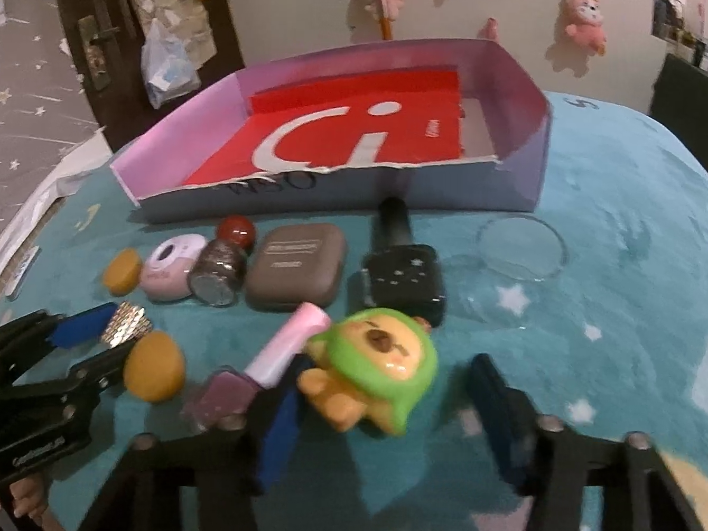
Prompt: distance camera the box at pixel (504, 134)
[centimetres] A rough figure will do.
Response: 24 centimetres

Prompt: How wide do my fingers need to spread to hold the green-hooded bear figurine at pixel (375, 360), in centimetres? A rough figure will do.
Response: 4 centimetres

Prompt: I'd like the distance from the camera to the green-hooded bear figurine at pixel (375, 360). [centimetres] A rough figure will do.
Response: 10 centimetres

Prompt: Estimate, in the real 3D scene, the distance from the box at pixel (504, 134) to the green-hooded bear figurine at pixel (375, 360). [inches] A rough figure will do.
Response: 9 inches

